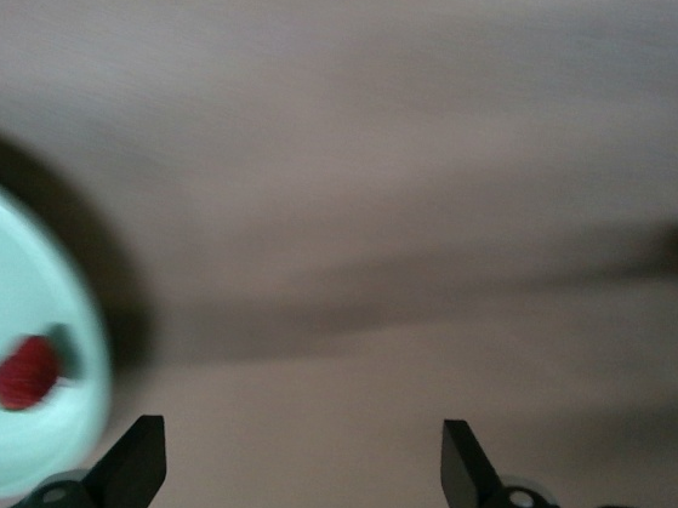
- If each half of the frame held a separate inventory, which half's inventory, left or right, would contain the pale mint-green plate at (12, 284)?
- left
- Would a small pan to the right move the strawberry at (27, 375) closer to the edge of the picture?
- yes
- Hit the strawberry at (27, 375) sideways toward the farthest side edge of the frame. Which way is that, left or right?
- right
